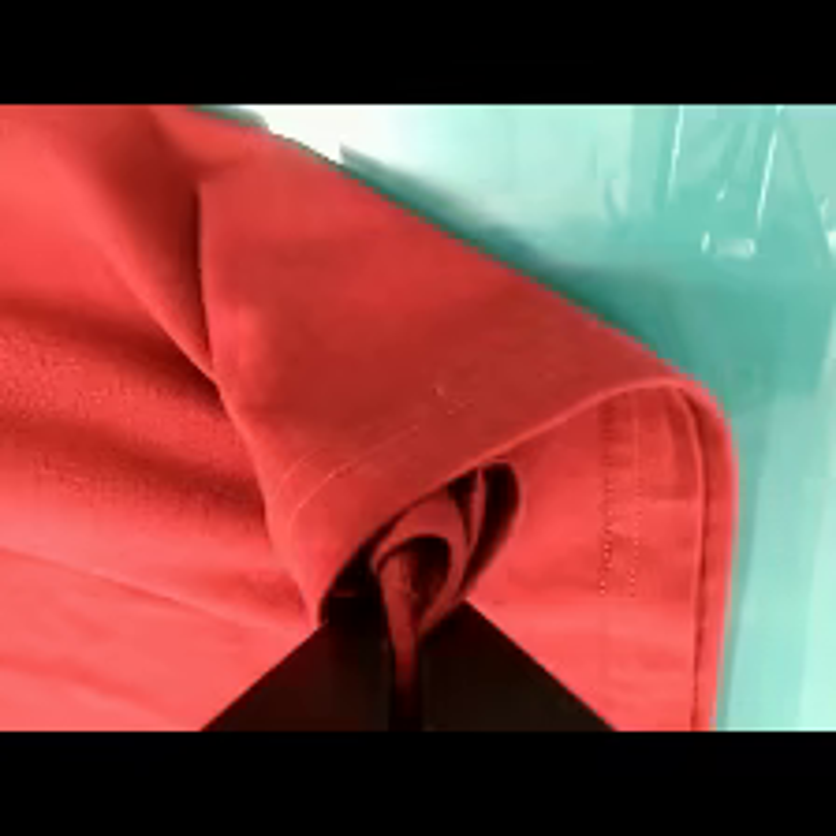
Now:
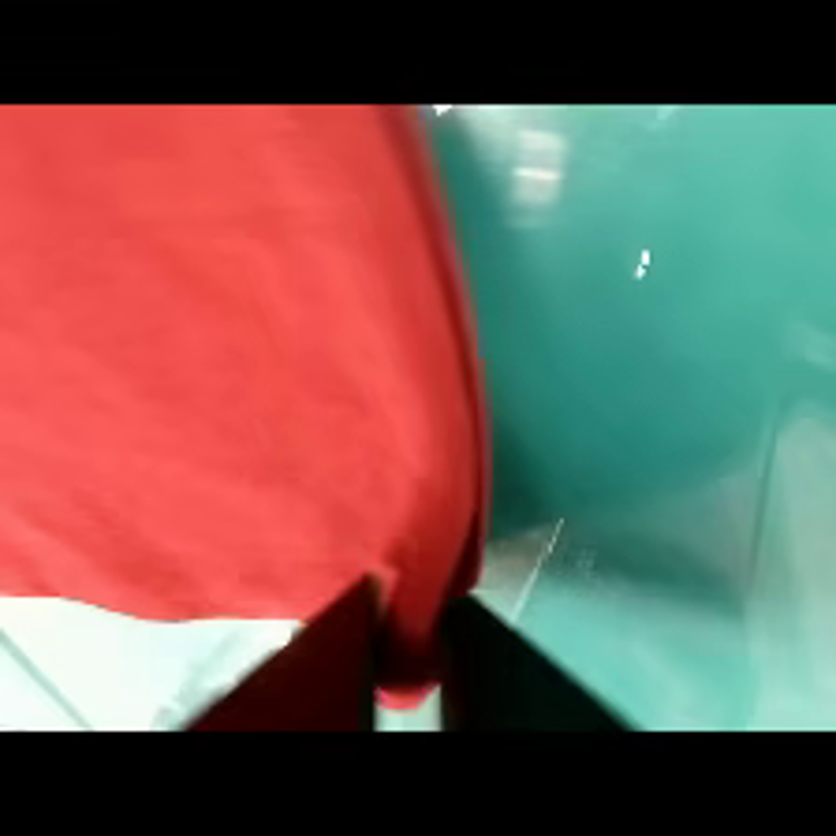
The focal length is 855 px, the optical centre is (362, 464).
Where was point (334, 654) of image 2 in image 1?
on the gripper
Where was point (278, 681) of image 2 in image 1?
on the gripper
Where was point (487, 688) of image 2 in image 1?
on the gripper
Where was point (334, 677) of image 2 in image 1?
on the gripper
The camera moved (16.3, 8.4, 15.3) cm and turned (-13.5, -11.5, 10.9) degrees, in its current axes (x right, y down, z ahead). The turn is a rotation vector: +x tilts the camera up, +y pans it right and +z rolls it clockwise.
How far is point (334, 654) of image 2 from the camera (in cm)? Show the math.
Match in image 1: it moves with the camera, so can't triangulate
Depth: about 12.7 cm
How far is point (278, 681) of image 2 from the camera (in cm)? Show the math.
Match in image 1: it moves with the camera, so can't triangulate
Depth: about 11.8 cm
